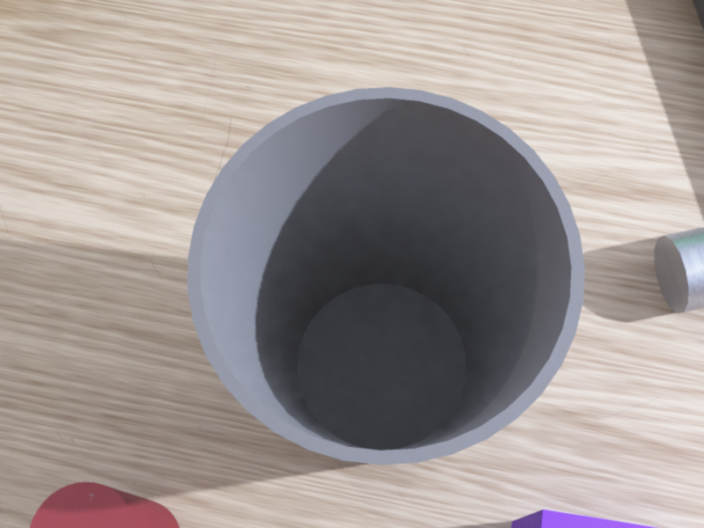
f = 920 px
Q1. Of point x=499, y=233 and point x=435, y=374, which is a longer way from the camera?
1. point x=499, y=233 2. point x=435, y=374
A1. 2. point x=435, y=374

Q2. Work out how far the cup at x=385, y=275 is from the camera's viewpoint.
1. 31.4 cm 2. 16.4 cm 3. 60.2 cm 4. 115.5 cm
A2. 1. 31.4 cm

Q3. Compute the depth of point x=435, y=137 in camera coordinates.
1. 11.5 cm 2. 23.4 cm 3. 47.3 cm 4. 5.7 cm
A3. 2. 23.4 cm

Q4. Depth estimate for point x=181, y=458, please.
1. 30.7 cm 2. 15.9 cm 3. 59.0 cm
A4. 1. 30.7 cm

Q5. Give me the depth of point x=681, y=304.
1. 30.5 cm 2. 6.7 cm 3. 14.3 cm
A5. 1. 30.5 cm

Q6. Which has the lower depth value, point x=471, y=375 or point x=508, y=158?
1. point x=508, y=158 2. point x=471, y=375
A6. 1. point x=508, y=158

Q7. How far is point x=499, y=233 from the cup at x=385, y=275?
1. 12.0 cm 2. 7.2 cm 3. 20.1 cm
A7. 2. 7.2 cm

